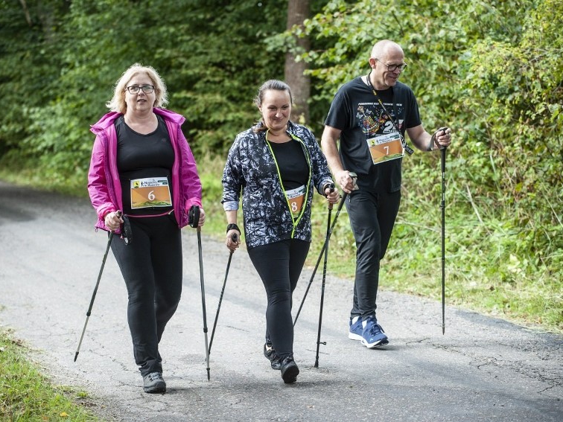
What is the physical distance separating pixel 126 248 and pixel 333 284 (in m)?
7.02

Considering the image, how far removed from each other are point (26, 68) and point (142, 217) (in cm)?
3941

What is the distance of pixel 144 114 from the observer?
32.0 ft

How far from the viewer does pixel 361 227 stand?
1157cm

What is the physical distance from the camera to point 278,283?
970 cm

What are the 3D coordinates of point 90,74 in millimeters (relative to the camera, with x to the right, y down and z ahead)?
(-4862, -3469, 39073)

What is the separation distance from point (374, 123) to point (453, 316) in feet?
8.23

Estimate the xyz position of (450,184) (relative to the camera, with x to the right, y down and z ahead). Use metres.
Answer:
(2.00, -0.31, 18.10)

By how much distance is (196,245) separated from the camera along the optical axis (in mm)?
21729

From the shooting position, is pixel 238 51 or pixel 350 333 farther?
pixel 238 51

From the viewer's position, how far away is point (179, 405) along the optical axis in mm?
8935

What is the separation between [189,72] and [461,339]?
22.7m

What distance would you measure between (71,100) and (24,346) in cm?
3025

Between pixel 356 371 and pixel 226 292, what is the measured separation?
18.0 ft

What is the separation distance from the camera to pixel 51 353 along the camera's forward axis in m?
11.3

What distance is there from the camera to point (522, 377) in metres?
9.77

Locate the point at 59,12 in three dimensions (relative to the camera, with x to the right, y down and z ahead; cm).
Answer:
(-748, -669, 5162)

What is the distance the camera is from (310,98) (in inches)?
1209

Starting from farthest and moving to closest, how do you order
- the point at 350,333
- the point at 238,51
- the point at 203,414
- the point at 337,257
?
the point at 238,51 > the point at 337,257 > the point at 350,333 > the point at 203,414

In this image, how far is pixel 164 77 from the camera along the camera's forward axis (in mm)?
36426

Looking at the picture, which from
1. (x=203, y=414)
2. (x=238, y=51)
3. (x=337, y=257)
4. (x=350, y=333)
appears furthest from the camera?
(x=238, y=51)

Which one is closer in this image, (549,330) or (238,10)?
(549,330)

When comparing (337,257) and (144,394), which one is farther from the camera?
(337,257)
